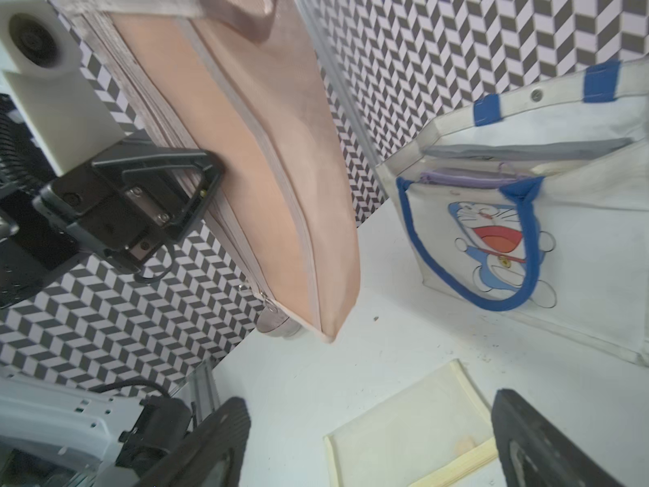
(1) If this photo were flipped vertically, would the pouch near (280, 169) appear on the right or left side of the gripper?
Solution: left
(2) Hand placement for shoving the pouch near (280, 169) away from the gripper: right or left side of it, from the camera's view?
Solution: right
